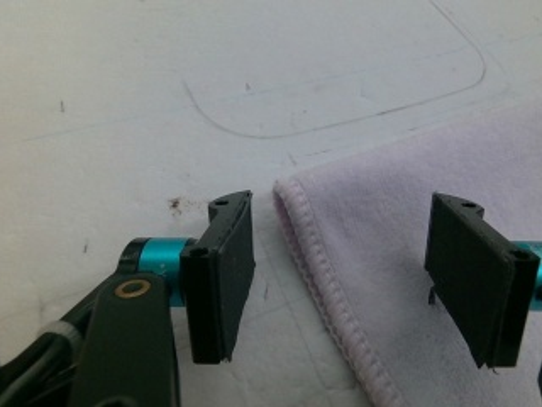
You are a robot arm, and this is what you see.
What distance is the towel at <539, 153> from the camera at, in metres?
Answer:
~0.139 metres.
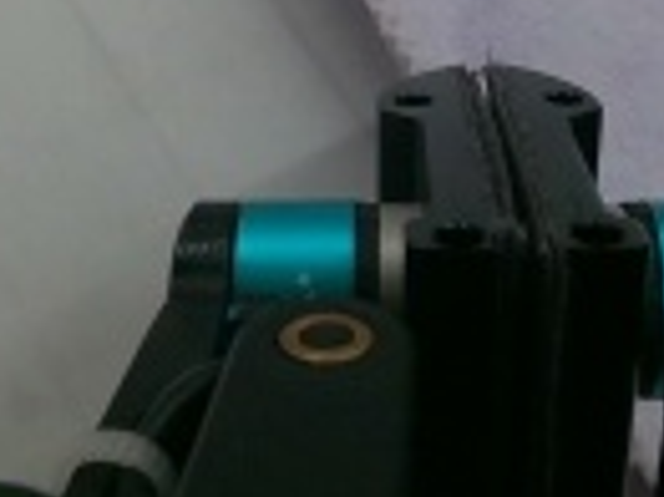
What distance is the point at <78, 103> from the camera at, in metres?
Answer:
~0.115 metres.
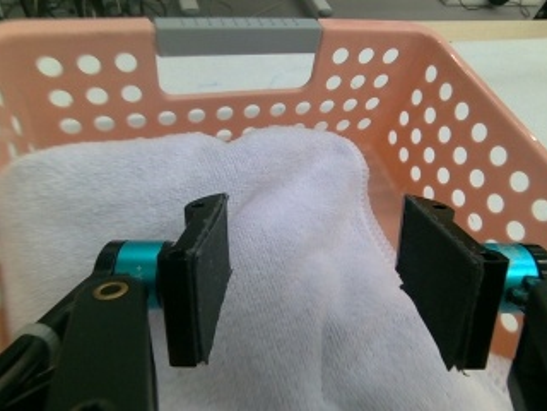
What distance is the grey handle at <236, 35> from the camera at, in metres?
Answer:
~0.169 metres.
